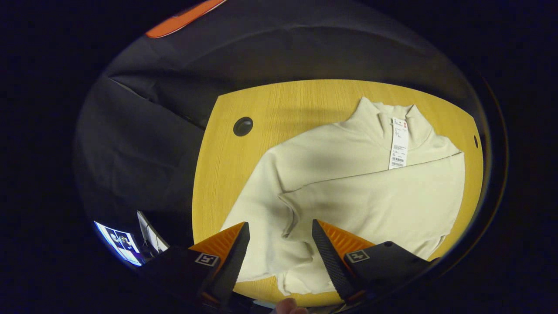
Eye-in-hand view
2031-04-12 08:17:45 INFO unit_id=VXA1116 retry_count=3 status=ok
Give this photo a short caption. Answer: Gripper over a cream top
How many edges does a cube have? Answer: A cube has 12 edges.
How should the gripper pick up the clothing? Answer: Pinch the fabric gently and lift slowly so it doesn't snag or stretch.
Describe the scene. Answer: A cream, high-necked garment with a white tag lies on a light wood tabletop, seen through a wide-angle lens. Two black and orange gripper fingers reach in from the bottom, with a human fingertip just visible between them. The surroundings are dark, with a bright lit area at the lower left.
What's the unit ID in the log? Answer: The unit ID is VXA1116.
As seen in the photo, which lies farther from the camera: the garment seen at 348,192 or pixel 335,123? Answer: Pixel 335,123
How far back from the lens is pixel 231,190 in inches? Answer: 11.3 inches
Tell me the distance from the viewpoint to the table seen at 226,174. Measure in inches. Answer: 11.8 inches
